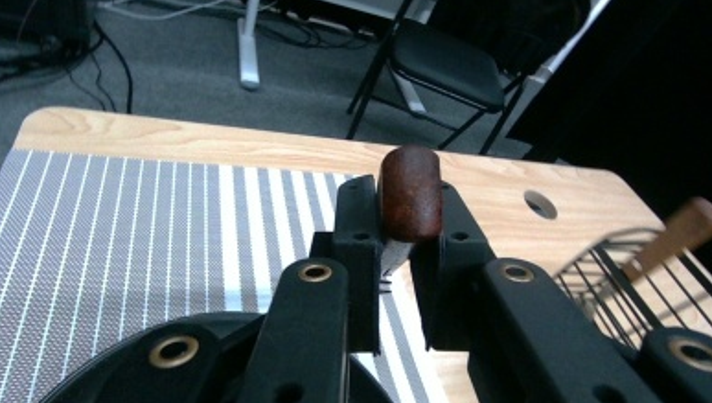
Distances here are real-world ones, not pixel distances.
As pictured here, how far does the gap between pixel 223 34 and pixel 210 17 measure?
5.45 inches

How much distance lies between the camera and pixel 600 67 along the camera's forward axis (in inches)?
52.95

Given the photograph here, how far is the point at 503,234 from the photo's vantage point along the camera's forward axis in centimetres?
44.7

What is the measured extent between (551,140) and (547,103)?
0.464ft

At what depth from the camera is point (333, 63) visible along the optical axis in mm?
1845

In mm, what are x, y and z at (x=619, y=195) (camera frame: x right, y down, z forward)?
(403, -9, 608)

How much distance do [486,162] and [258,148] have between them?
0.306 meters

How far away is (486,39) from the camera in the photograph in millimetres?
1651

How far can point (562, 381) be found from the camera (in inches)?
1.95

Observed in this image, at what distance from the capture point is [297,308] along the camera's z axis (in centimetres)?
6.2

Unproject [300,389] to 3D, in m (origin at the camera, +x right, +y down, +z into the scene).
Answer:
(-0.007, 0.023, 0.049)

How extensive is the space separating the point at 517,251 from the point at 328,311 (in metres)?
0.418

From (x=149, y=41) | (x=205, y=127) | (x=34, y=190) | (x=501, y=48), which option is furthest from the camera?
(x=501, y=48)

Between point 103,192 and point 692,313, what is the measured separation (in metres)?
0.637

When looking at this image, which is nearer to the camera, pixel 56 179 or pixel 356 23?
pixel 56 179

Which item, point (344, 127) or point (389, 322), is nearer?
point (389, 322)

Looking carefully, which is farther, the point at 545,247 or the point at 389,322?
the point at 545,247

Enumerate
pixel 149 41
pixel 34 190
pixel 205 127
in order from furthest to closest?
pixel 149 41, pixel 205 127, pixel 34 190

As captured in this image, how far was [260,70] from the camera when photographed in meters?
1.599

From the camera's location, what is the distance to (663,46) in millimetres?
1203

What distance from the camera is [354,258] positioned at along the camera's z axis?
78 millimetres

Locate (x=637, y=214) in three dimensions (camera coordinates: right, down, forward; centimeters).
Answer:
(41.9, 1.9, 59.1)

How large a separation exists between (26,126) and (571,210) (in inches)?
23.59
